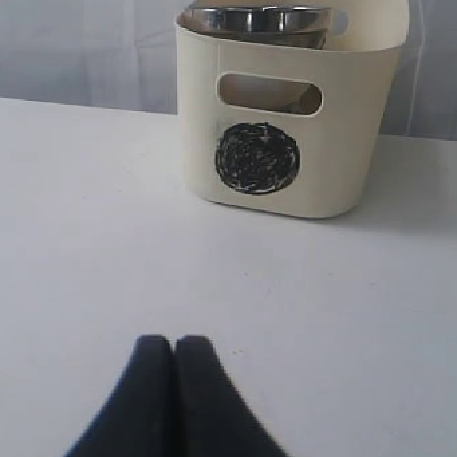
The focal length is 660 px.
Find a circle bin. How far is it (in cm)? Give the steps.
Position in the image: (287, 118)
Edges: (177, 89), (384, 105)
Size in the image = sqrt((384 - 177)^2 + (105 - 89)^2) = 208 px
Physical size ≈ 18.0 cm
Distance from the camera = focal length * physical size / size in the image = 660 * 18.0 / 208 = 57.1 cm
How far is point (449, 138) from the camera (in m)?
0.799
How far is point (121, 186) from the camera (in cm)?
64.2
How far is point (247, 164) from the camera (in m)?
0.579
